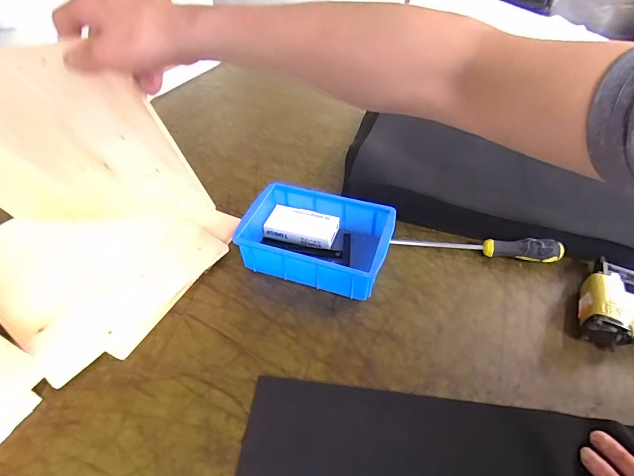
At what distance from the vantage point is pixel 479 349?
0.466 metres

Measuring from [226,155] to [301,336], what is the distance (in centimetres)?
42.7

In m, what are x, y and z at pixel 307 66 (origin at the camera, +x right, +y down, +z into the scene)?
(-0.007, -0.136, 0.304)

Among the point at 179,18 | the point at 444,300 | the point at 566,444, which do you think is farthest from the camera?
the point at 444,300

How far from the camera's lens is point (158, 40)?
0.987 feet

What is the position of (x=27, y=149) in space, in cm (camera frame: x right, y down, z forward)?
(-34.1, -10.5, 45.0)

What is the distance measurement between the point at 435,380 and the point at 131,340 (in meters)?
0.365

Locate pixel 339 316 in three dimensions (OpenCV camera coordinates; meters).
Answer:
(0.030, 0.101, 0.496)

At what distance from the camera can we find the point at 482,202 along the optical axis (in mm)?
598

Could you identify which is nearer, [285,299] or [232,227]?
[285,299]

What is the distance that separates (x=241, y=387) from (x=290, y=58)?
0.338 metres

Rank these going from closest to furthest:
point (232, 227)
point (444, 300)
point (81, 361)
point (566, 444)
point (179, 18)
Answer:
1. point (179, 18)
2. point (566, 444)
3. point (81, 361)
4. point (444, 300)
5. point (232, 227)

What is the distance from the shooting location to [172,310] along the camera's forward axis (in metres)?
0.500

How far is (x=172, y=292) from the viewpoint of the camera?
51.8 cm

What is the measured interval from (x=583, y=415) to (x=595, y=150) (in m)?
0.339

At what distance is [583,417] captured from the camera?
1.371 ft

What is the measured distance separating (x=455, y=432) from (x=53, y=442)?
1.360ft

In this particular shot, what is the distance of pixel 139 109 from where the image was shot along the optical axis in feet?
1.298

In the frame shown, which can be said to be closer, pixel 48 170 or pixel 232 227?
pixel 48 170

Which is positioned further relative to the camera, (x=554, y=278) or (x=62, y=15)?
(x=554, y=278)

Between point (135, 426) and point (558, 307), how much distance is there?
54.1 cm

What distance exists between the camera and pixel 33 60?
1.139ft

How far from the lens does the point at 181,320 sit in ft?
1.601
